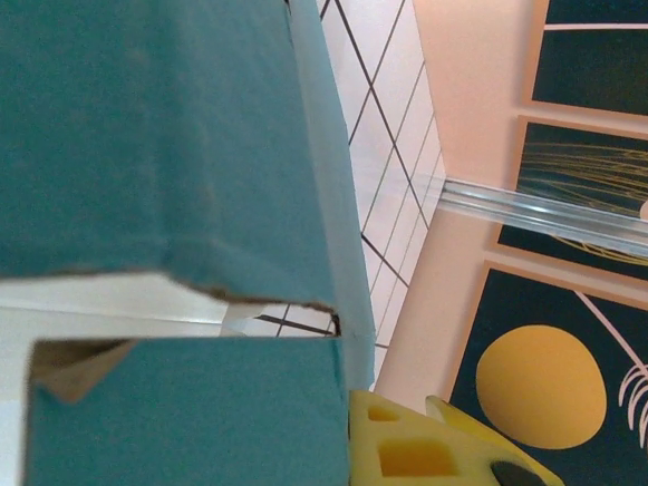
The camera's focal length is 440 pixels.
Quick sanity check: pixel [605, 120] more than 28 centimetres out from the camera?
Yes
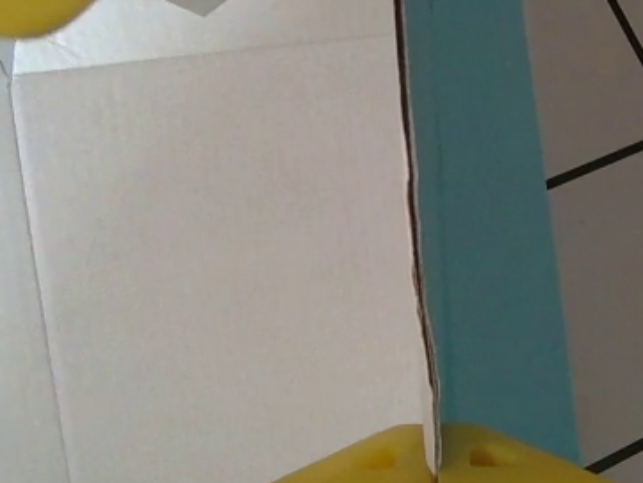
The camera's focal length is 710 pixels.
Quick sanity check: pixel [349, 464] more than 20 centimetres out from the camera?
No
